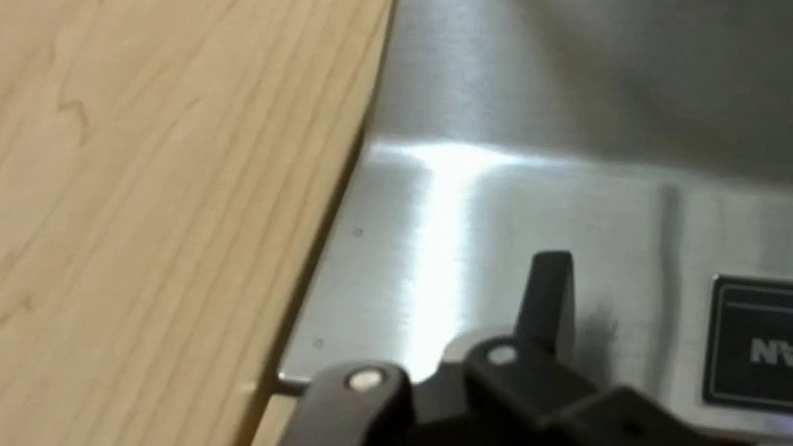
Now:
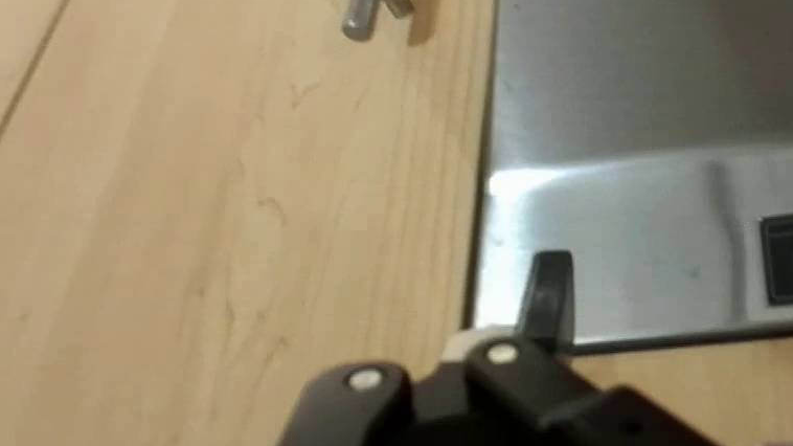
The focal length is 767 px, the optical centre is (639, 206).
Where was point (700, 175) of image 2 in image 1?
[651, 200]
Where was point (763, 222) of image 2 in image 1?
[719, 282]
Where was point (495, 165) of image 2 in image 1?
[380, 126]
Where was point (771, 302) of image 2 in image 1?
[706, 397]
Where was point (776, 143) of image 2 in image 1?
[758, 180]
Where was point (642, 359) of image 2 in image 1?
hidden
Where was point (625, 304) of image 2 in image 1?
hidden
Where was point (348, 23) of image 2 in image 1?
out of view
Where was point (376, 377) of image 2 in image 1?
on the gripper
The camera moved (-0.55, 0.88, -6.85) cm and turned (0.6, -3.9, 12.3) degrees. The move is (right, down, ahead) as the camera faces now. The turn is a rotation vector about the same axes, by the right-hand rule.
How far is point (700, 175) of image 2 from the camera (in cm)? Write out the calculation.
In image 1: (651, 200)
Lens distortion: small
Corrected for the turn = (651, 200) rotated by (-0.6, 3.9, -12.3) degrees = (702, 200)
Disparity in y = 200 - 175 = 25 px
Pixels from centre = 200 - 206 = -6 px
Depth = (focal length * move down - pixels from centre * move ahead) / disparity = (767 * 0.88 - (-6) * (-6.85)) / 25 = (674.96 - 41.1) / 25 = 633.86 / 25 = 25.4 cm
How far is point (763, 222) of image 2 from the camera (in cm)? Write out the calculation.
In image 1: (719, 282)
Lens distortion: small
Corrected for the turn = (719, 282) rotated by (-0.6, 3.9, -12.3) degrees = (787, 266)
Disparity in y = 266 - 222 = 44 px
Pixels from centre = 266 - 206 = 60 px
Depth = (focal length * move down - pixels from centre * move ahead) / disparity = (767 * 0.88 - 60 * (-6.85)) / 44 = (674.96 - (-411)) / 44 = 1085.96 / 44 = 24.7 cm
